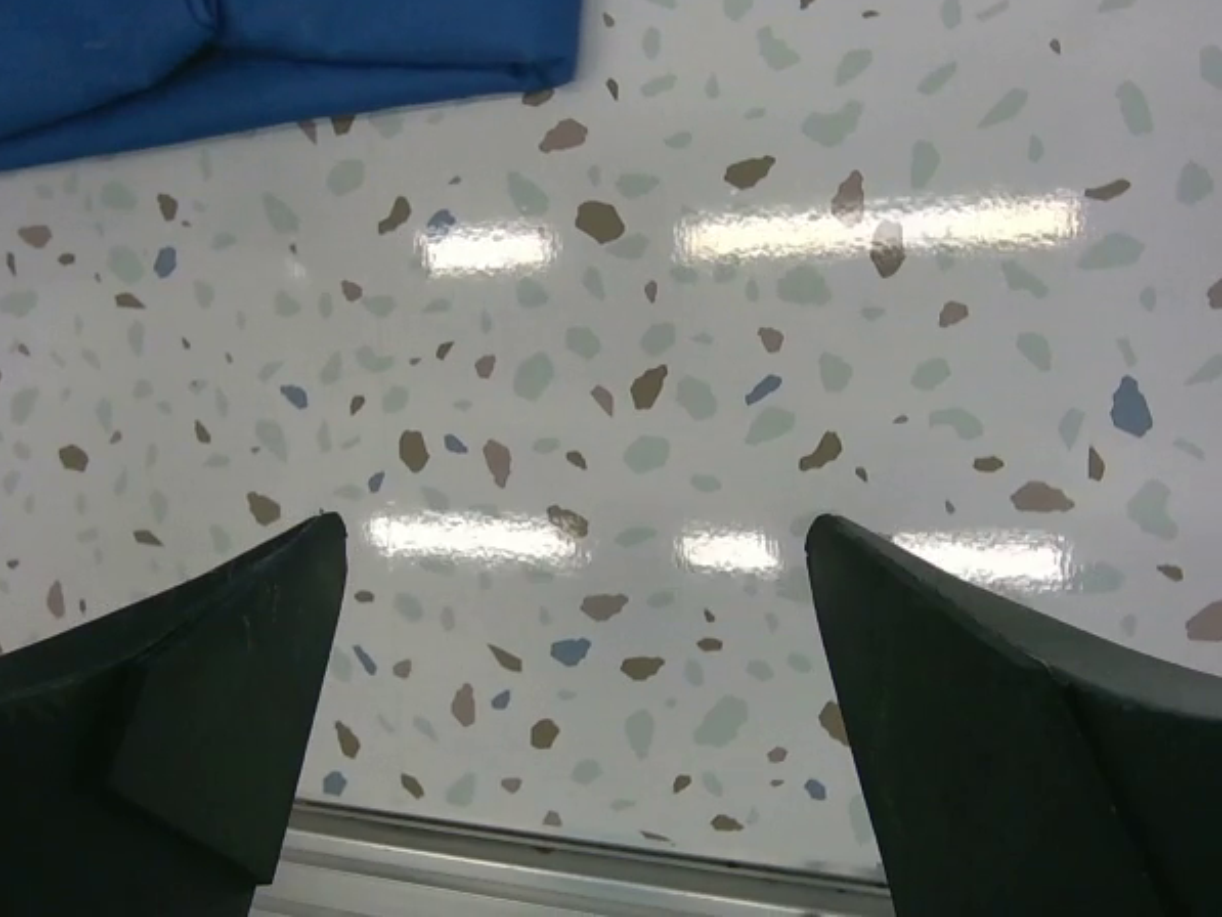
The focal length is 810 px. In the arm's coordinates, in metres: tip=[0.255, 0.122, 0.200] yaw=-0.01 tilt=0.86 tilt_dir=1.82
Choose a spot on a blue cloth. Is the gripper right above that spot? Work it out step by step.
Blue cloth: at (60, 46)
Spot straight below the gripper: (711, 457)
Error right in the image ~ -0.298 m
Error up in the image ~ 0.186 m
Image right, in the arm's axes = (cos(yaw), sin(yaw)) = (cos(-0.01), sin(-0.01)) = (1.000, -0.010)
Image up, in the arm's axes = (-sin(yaw), cos(yaw)) = (0.010, 1.000)
Move = error right * image right + error up * image up = -0.298 * (1.000, -0.010) + 0.186 * (0.010, 1.000) = (-0.296, 0.189) m
Goal = tip + move = (0.255, 0.122) + (-0.296, 0.189) = (-0.041, 0.311) m
Distance to move = sqrt((-0.296)**2 + 0.189**2) = 0.351 m
Lined up (within 0.02 m)? 0.351 >= 0.02, so no
